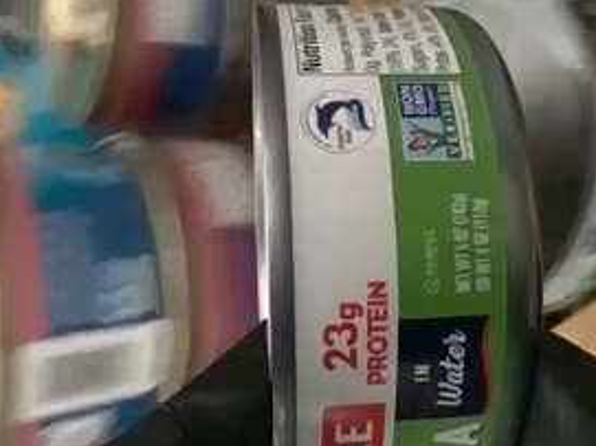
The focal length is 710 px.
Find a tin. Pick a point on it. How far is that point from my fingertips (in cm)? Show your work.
Where the fingertips would meet: at (404, 348), depth ≈ 11.0 cm
Tin: at (388, 240), depth ≈ 8.3 cm
Ahead = object depth − fingertip depth = 8.3 − 11.0 = -2.7 cm
Right of the fingertips ≈ -0.4 cm
Down from the fingertips ≈ -1.7 cm
Straight-line distance = √(ahead² + right² + down²) = √((-2.7)² + (-0.4)² + (-1.7)²) = 3.2 cm
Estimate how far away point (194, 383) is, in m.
0.080
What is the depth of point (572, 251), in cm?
13.1
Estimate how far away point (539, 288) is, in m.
0.088
